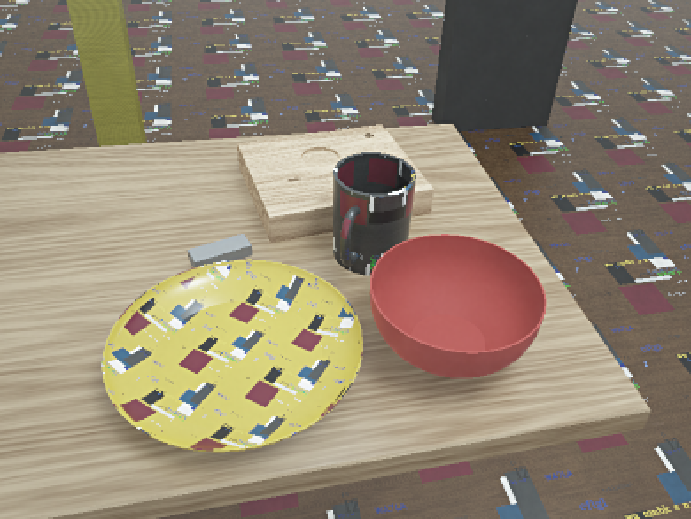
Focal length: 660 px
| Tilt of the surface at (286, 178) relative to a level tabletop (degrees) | 1 |
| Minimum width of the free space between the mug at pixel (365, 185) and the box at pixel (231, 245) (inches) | 3.5 |
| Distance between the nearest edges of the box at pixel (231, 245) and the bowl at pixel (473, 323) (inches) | 6.6 |
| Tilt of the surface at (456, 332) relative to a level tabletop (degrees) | 0 |
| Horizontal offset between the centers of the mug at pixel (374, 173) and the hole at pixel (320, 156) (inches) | 6.2 |
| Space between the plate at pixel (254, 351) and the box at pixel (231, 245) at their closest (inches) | 1.0 |
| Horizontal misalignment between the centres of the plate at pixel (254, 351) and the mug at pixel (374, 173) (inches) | 8.2 |
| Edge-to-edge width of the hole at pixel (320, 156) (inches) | 1.9 |
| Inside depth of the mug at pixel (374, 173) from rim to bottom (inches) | 3.8 |
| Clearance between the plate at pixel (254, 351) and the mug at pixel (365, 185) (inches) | 1.1 |
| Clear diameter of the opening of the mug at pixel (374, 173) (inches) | 3.1 |
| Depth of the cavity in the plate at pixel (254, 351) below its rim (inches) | 0.9 |
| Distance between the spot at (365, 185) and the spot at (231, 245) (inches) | 6.4 |
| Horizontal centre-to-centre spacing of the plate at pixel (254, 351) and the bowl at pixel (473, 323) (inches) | 7.9 |
